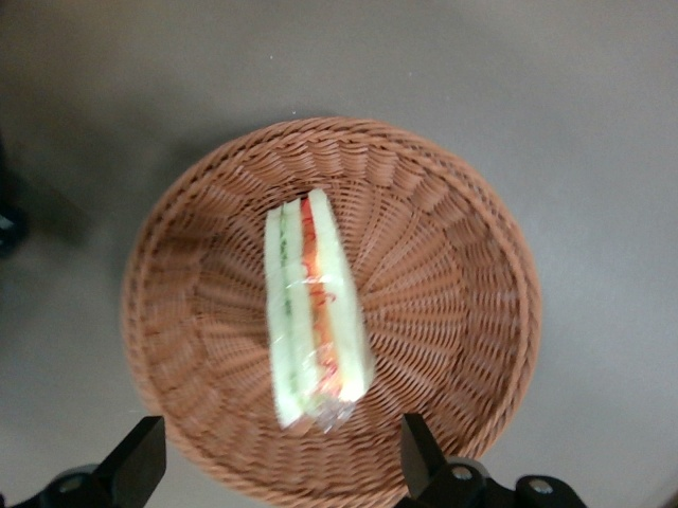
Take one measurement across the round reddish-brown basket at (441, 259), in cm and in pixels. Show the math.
True size: about 29.0 cm
Opposite edges: (122, 312), (539, 312)
Apparent size = 539 - 122 = 417 px
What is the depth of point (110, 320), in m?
0.345
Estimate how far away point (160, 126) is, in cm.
31.4
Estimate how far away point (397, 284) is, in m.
0.318
